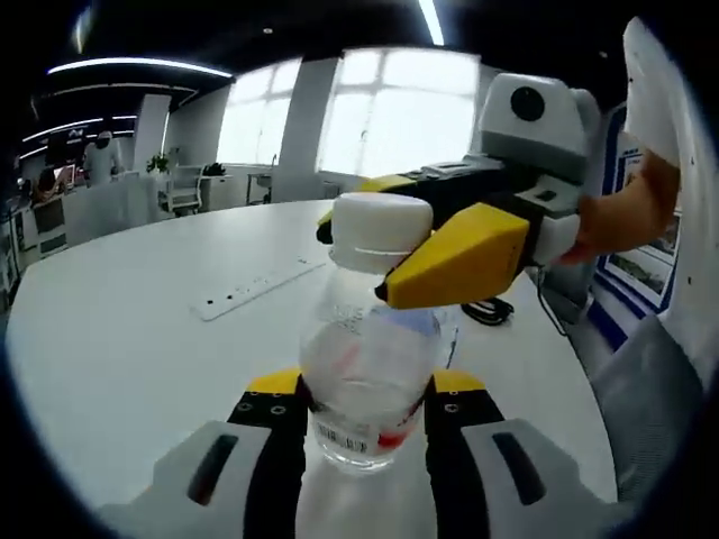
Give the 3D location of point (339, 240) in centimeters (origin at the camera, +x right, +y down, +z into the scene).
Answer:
(-0.8, -0.8, 7.3)

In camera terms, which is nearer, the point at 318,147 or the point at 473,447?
the point at 473,447

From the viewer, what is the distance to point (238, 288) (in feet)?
1.11

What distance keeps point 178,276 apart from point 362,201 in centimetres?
41.6

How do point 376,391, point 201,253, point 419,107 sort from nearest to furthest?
1. point 376,391
2. point 201,253
3. point 419,107

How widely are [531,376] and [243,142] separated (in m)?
4.32

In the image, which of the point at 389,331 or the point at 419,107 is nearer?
the point at 389,331

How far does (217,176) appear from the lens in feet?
8.27

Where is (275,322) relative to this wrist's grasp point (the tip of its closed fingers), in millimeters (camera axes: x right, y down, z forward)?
(-115, 22, 162)

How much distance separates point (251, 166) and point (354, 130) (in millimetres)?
1770

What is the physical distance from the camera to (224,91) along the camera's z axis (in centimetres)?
301.6

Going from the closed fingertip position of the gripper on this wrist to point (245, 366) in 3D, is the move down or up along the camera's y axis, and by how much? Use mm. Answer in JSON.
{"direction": "down", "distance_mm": 53}

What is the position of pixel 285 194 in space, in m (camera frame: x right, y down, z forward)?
(-0.566, -0.510, 1.552)

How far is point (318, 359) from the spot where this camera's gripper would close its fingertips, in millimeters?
49

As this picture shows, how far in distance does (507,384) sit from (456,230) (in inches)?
11.20

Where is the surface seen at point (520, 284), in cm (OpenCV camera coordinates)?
(48.7, 5.6, 62.8)

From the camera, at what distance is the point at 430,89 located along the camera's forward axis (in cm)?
197.7

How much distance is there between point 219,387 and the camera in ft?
0.56

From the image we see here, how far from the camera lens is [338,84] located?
233.2 centimetres

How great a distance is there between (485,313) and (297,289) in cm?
33.5

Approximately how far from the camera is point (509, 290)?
56.0cm

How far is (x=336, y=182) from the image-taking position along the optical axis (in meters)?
2.69

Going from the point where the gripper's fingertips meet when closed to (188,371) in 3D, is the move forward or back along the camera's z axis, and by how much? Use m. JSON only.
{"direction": "forward", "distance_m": 0.047}

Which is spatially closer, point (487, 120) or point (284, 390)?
point (284, 390)

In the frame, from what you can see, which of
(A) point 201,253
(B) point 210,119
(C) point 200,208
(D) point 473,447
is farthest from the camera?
(B) point 210,119

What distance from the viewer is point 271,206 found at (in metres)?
1.02

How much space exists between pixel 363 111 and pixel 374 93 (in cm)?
27.1
